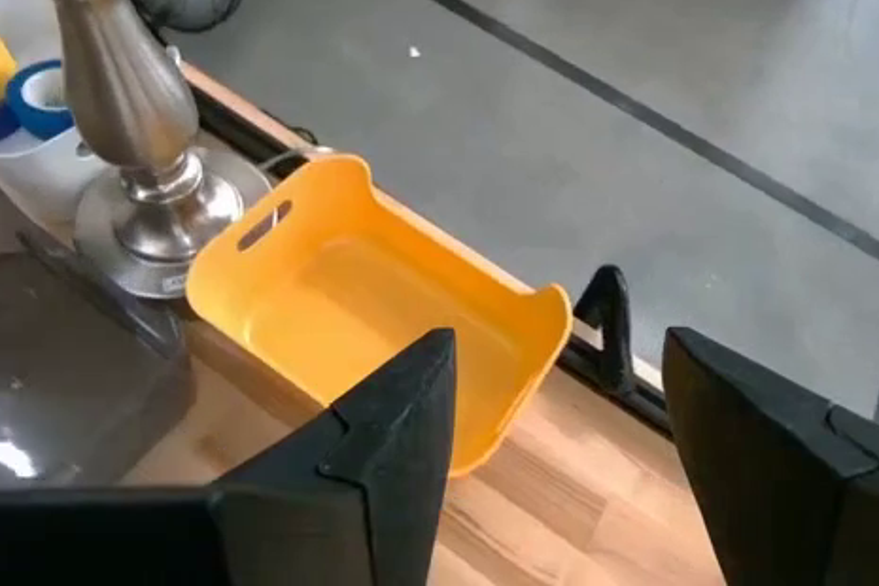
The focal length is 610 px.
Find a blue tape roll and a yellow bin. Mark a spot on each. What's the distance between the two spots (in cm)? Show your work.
Blue tape roll: at (34, 86), depth: about 42.6 cm
Yellow bin: at (329, 276), depth: about 43.9 cm
Difference across the image: about 24.6 cm
Depth difference = 43.9 - 42.6 = 1.3 cm
Total distance = sqrt(difference across the image^2 + depth difference^2) = sqrt(24.6^2 + 1.3^2) = 24.6 cm
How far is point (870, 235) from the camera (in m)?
1.83
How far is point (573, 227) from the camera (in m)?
1.64
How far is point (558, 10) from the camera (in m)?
2.16
